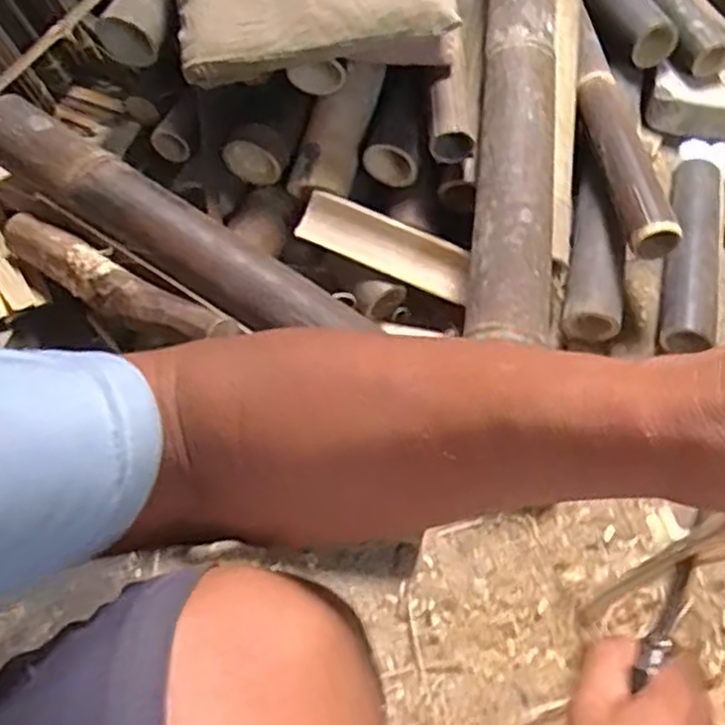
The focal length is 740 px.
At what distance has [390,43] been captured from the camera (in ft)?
2.408

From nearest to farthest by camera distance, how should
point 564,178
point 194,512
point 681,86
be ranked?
point 194,512
point 564,178
point 681,86

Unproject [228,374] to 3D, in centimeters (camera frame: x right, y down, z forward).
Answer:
(-5.0, 0.3, 29.8)

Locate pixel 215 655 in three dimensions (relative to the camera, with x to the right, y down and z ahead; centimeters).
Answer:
(-4.4, 8.9, 25.3)

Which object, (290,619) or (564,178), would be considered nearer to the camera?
(290,619)

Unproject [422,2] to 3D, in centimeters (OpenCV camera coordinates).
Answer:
(6.1, -36.6, 70.5)

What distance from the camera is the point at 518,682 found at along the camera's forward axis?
689mm

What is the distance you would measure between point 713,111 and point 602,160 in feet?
0.808

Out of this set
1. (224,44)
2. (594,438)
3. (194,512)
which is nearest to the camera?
(594,438)

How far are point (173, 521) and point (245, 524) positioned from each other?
28mm

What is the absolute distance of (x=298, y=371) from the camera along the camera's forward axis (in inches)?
11.34

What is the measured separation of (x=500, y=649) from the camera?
703mm

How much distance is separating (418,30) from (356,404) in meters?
0.576

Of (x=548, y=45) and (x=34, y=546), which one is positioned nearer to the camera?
(x=34, y=546)

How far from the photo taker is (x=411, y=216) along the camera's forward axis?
2.767ft

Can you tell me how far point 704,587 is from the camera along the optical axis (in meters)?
0.700

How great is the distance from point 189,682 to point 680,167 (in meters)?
0.879

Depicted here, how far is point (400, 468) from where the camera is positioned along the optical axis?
25.9 cm

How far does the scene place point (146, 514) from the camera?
0.303 meters

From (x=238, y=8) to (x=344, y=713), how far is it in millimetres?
672

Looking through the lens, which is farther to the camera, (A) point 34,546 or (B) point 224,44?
(B) point 224,44

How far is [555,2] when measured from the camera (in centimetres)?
83.3

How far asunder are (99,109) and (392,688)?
76.0cm
